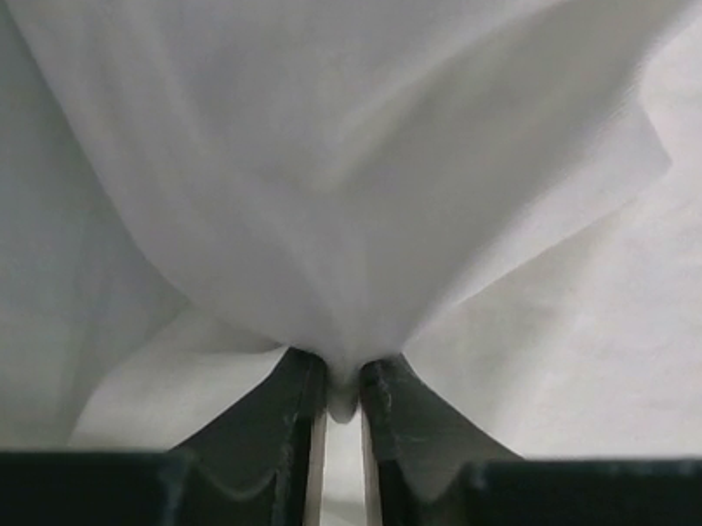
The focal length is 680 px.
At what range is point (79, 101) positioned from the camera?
0.11 metres

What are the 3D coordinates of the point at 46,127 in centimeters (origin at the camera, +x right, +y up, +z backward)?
(-5.4, 2.4, -11.8)

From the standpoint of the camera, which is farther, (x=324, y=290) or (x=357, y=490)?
(x=357, y=490)

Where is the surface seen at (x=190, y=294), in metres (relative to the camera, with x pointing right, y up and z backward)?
(-0.031, -0.006, -0.132)

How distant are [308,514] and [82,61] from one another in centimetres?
8.0

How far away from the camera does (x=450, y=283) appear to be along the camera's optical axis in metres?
0.13

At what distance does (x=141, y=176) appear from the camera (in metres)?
0.12

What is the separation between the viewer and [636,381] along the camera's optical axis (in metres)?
0.16

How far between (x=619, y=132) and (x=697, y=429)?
3.42 inches

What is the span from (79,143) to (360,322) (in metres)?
0.06

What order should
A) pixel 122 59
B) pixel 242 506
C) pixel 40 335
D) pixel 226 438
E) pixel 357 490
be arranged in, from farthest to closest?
1. pixel 357 490
2. pixel 40 335
3. pixel 122 59
4. pixel 226 438
5. pixel 242 506

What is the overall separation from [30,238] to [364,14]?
7.3 centimetres

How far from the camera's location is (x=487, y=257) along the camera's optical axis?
0.432 feet

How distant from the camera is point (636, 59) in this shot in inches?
4.79

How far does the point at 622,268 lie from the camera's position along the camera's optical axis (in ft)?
0.47

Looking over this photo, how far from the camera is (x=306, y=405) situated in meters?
0.10

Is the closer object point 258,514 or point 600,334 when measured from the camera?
point 258,514
